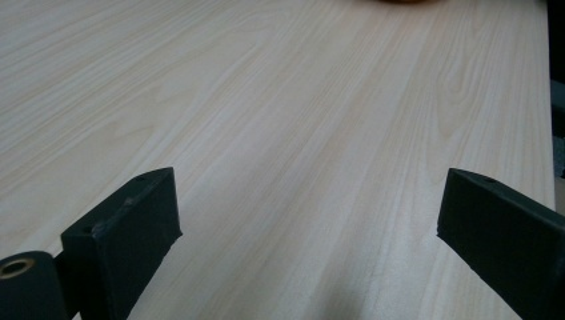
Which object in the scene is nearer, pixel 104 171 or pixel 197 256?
pixel 197 256

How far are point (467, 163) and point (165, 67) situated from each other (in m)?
0.219

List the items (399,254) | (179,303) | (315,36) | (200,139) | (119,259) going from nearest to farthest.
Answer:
(119,259)
(179,303)
(399,254)
(200,139)
(315,36)

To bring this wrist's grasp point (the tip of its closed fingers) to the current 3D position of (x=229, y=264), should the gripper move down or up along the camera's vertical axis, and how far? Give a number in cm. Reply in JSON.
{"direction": "down", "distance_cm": 4.2}

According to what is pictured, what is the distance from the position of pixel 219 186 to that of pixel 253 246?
0.129ft

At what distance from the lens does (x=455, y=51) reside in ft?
0.845

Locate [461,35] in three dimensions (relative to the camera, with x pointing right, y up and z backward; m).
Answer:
(0.171, 0.119, -0.274)

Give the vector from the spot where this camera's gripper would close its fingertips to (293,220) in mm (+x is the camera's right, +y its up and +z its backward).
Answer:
(-4, -24, -39)

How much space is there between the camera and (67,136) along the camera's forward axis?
6.77 inches

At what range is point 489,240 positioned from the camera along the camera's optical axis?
67 millimetres

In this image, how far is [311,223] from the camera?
0.498 feet

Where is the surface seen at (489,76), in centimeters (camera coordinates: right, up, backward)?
(17.3, 7.0, -24.0)

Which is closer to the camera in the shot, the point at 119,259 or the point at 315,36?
the point at 119,259

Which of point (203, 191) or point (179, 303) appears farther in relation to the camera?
point (203, 191)

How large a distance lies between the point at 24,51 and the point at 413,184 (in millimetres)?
289

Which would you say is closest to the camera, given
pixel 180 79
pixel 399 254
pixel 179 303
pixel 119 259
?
pixel 119 259

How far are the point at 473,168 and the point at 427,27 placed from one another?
0.546 feet

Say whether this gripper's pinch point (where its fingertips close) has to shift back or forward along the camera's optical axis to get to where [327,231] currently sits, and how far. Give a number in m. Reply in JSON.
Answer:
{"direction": "forward", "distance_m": 0.036}

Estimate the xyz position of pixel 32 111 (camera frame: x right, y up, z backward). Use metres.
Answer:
(-0.158, 0.031, -0.181)

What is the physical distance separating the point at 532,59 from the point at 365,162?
0.216m

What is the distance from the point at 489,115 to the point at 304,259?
178 millimetres

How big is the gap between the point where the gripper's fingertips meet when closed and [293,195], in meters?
0.049

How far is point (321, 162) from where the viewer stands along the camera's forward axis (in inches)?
6.91

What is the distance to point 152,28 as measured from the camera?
0.794 ft

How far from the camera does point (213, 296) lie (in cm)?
12.8

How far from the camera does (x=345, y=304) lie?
5.13 inches

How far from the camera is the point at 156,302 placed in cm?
12.5
